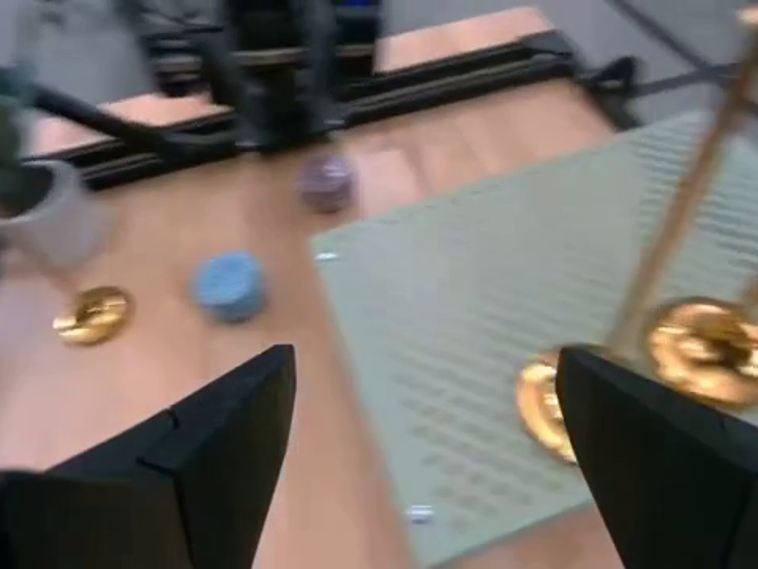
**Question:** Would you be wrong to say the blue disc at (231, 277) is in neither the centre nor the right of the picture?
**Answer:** no

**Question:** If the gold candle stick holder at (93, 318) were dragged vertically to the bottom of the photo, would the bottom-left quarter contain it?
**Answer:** yes

